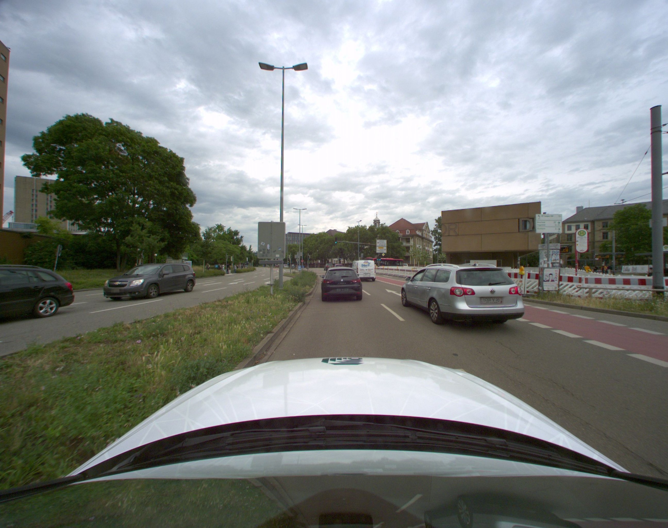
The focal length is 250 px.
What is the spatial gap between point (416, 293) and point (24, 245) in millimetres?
45045

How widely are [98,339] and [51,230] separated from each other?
7661 centimetres

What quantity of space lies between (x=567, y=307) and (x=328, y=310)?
314 inches

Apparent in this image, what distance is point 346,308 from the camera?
28.2 ft

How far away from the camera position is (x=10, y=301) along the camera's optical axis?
629 centimetres

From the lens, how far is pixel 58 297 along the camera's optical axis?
7.45 metres

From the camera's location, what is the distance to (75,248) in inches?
1383

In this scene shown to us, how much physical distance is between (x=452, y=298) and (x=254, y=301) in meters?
6.28

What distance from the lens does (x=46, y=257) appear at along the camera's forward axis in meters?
30.3

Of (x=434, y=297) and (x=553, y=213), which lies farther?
(x=553, y=213)

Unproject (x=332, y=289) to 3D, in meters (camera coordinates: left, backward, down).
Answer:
(0.24, -9.69, 1.03)

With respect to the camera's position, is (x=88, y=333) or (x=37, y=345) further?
(x=88, y=333)

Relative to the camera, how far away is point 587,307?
7.91m

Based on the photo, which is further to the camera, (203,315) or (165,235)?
(165,235)

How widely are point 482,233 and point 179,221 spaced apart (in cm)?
3674

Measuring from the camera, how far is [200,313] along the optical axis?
6.89 meters

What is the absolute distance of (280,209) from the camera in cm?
1339

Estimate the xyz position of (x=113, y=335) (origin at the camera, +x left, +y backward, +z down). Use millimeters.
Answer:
(4087, -4538, 1298)

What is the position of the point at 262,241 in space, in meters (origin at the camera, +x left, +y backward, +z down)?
(3.37, -11.14, -0.94)

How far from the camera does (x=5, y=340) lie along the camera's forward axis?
4.75 meters

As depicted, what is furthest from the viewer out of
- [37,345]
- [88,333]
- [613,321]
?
[613,321]

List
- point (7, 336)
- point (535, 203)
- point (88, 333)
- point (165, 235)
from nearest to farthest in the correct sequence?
point (88, 333) → point (7, 336) → point (535, 203) → point (165, 235)

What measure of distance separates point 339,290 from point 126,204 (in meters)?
34.9
